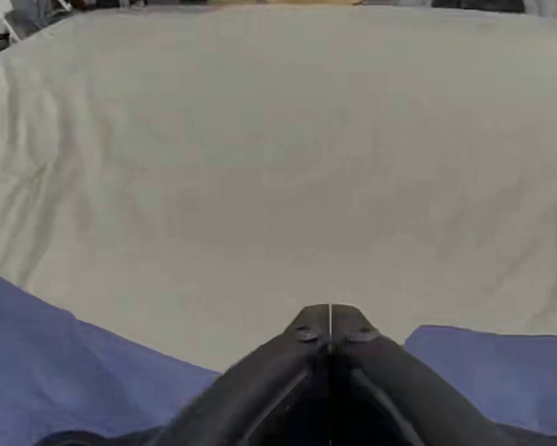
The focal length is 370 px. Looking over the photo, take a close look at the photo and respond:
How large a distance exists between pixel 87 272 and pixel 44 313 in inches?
2.03

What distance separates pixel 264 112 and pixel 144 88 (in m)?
0.232

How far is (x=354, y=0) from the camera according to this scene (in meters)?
1.453

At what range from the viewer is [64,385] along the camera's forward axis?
0.725ft

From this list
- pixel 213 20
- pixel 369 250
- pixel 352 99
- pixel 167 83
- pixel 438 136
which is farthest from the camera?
pixel 213 20

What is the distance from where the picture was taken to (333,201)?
0.323 metres

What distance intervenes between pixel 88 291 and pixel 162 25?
792 mm

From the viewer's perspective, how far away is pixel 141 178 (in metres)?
0.374

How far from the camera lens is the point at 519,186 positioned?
0.990 feet

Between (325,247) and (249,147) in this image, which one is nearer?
(325,247)

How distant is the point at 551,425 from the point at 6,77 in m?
1.052

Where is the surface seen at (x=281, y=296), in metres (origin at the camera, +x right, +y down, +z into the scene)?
(0.001, 0.052, 0.263)

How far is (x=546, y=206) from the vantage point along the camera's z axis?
279 millimetres

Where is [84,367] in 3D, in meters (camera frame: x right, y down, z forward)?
(-0.134, 0.104, 0.231)

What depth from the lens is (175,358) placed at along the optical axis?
0.235m

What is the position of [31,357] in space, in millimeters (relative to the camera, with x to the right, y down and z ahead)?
(-183, 108, 235)

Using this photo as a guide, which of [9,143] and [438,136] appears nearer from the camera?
[438,136]

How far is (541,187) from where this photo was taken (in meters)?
0.296

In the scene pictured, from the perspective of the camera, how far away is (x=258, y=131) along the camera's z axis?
41.5cm

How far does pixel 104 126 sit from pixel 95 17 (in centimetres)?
90.9

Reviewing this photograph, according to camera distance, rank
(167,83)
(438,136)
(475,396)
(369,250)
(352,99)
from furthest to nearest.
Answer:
(167,83) > (352,99) > (438,136) > (369,250) > (475,396)

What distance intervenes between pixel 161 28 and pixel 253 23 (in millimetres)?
248

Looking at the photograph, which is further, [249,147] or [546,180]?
[249,147]
